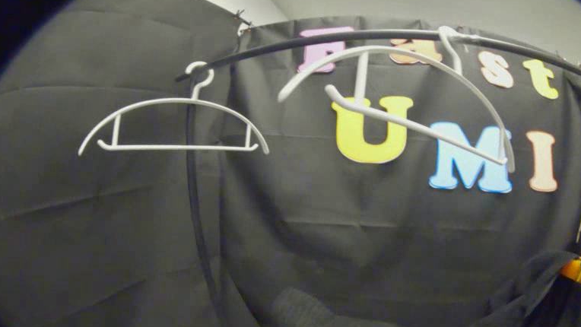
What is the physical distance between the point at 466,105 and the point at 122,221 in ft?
4.67

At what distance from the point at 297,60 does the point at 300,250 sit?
3.385ft

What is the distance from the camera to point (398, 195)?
82.4 cm

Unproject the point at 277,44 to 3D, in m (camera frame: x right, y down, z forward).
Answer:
(-0.029, -0.234, 0.371)

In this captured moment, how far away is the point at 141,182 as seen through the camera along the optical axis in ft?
2.59

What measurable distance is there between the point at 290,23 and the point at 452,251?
62.19 inches

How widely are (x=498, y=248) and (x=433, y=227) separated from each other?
0.33 m

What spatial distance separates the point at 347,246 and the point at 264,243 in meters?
0.37

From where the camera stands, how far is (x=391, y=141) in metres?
0.86

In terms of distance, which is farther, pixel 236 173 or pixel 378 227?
pixel 236 173

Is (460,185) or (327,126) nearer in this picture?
(460,185)

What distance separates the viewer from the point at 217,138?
111.7 centimetres

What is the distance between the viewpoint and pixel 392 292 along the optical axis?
791 mm

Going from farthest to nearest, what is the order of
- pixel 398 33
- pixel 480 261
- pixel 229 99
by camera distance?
pixel 229 99 → pixel 480 261 → pixel 398 33

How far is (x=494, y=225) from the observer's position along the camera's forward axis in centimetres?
66.7

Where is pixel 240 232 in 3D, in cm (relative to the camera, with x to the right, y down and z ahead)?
(-23.3, 34.4, 104.1)

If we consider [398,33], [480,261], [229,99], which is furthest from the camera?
[229,99]

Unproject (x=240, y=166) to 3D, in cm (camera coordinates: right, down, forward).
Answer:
(-22.2, 1.2, 106.7)

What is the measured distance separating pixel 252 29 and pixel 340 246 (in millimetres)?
1505

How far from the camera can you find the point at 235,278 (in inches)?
40.97

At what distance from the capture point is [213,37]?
3.788 feet

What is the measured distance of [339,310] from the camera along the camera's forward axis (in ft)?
2.86

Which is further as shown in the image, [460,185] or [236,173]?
[236,173]
